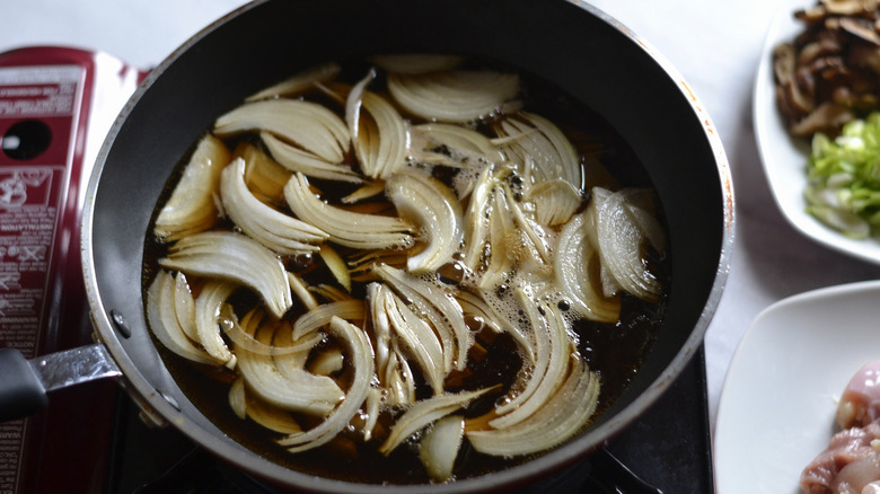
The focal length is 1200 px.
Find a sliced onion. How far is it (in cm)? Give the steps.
Position in the image: (455, 94)
Opposite edges: (392, 94), (518, 91)
Size in the image = sqrt((518 - 392)^2 + (94 - 91)^2) = 126 px
True size ≈ 6.1 cm
Distance = focal length * true size / size in the image = 1200 * 6.1 / 126 = 58.1 cm
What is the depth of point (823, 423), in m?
0.540
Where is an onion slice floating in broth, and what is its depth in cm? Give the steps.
Position in the image: (543, 364)
Opposite edges: (521, 421), (552, 308)
Size in the image = sqrt((552 - 521)^2 + (421 - 308)^2) = 117 px
True size ≈ 4.8 cm
Distance = focal length * true size / size in the image = 1200 * 4.8 / 117 = 49.2 cm
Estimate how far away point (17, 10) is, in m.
0.698
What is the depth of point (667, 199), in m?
0.536
